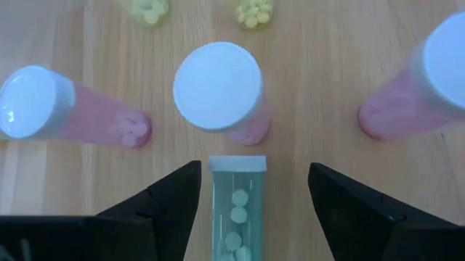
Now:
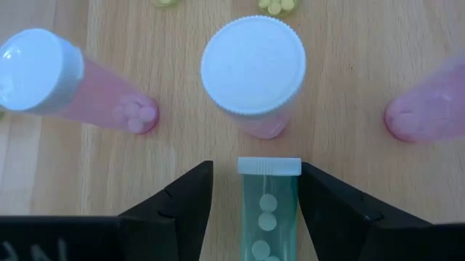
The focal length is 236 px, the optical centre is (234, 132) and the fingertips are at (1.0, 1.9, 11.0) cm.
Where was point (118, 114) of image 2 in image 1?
[112, 132]
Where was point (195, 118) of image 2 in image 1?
[185, 129]
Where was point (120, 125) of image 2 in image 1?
[115, 141]
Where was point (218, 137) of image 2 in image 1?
[206, 144]
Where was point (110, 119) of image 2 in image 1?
[106, 137]
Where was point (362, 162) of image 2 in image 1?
[340, 160]
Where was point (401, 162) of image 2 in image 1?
[376, 159]
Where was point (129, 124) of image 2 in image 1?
[124, 140]
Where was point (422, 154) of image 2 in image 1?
[393, 151]
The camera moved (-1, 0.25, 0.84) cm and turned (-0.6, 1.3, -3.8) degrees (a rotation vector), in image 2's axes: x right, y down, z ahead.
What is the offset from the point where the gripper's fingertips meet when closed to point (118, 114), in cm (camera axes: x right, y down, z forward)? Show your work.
Match in image 1: (112, 132)
Lens distortion: small
With the camera's turn undone = (112, 132) rotated by (0.6, -1.3, 3.8) degrees = (105, 121)
Parallax in x = 105 - 118 = -13 px
Pixels from centre = 105 - 234 = -129 px
Depth = (focal length × move right - pixels from centre × move ahead) / parallax = (236 × (-1) - (-129) × 0.84) / (-13) = (-236 - (-108.36)) / (-13) = -127.64 / (-13) = 9.8 cm
Right of the camera = (x - centre x) × depth / focal length = (118 - 234) × 9.8 / 236 = -4.8 cm
Down from the camera = (y - centre y) × depth / focal length = (114 - 132) × 9.8 / 236 = -0.7 cm
Offset = (right, down, depth) - fingertips = (-4.8, -0.7, 9.8) - (1.0, 1.9, 11.0) = (-5.8, -2.6, -1.2) cm
Between the fingers? no
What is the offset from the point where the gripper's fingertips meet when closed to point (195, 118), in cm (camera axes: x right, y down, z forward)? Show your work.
Match in image 1: (185, 129)
Lens distortion: small
With the camera's turn undone = (185, 129) rotated by (0.6, -1.3, 3.8) degrees = (180, 123)
Parallax in x = 180 - 195 = -15 px
Pixels from centre = 180 - 234 = -54 px
Depth = (focal length × move right - pixels from centre × move ahead) / parallax = (236 × (-1) - (-54) × 0.84) / (-15) = (-236 - (-45.36)) / (-15) = -190.64 / (-15) = 12.7 cm
Right of the camera = (x - centre x) × depth / focal length = (195 - 234) × 12.7 / 236 = -2.1 cm
Down from the camera = (y - centre y) × depth / focal length = (118 - 132) × 12.7 / 236 = -0.8 cm
Offset = (right, down, depth) - fingertips = (-2.1, -0.8, 12.7) - (1.0, 1.9, 11.0) = (-3.1, -2.7, 1.7) cm
Between the fingers? no
